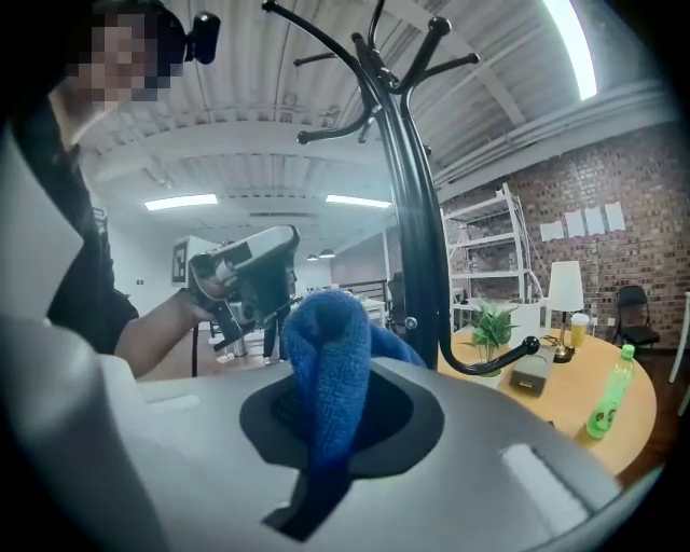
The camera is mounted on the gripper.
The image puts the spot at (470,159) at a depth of 5.2 feet.
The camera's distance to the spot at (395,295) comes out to 8.3 feet.
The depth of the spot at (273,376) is 0.2 feet.
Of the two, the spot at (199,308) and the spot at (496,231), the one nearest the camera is the spot at (199,308).
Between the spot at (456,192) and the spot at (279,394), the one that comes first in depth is the spot at (279,394).
